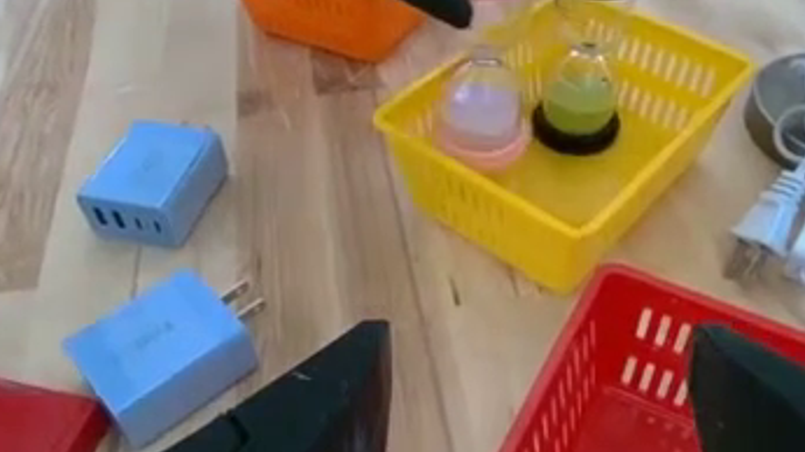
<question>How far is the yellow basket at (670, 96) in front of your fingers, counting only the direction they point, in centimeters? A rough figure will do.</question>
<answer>Estimated 28 centimetres.</answer>
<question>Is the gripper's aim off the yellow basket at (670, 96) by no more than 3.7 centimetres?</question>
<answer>No.</answer>
